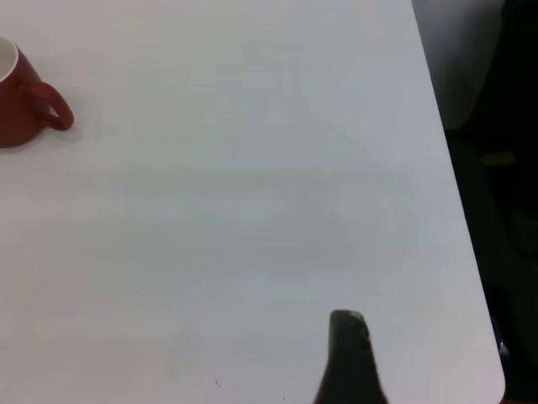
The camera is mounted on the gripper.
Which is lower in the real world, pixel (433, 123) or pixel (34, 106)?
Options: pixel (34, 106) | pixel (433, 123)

pixel (433, 123)

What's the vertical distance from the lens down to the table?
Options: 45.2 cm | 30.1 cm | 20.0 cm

45.2 cm

